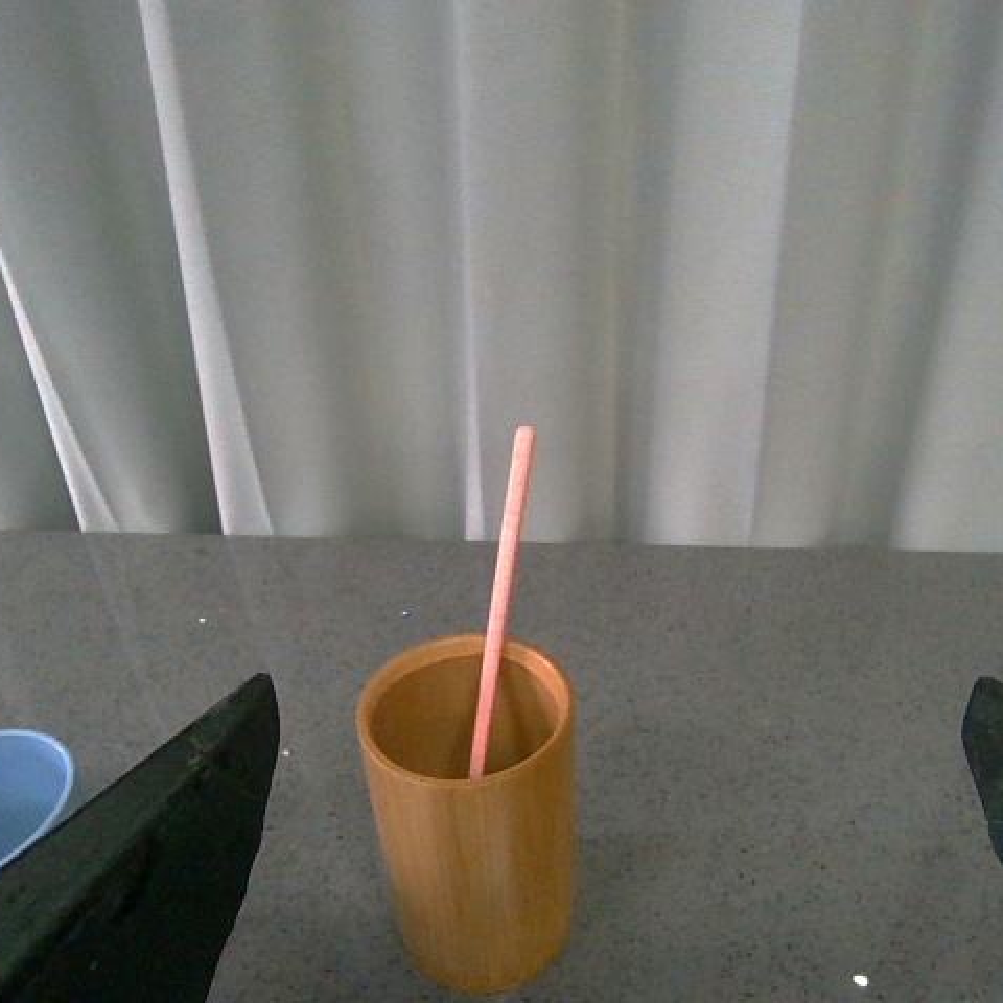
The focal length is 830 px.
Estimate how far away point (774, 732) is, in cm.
48.1
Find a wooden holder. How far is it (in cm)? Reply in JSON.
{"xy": [479, 851], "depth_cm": 30.0}
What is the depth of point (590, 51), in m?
0.486
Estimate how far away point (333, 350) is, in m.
0.605
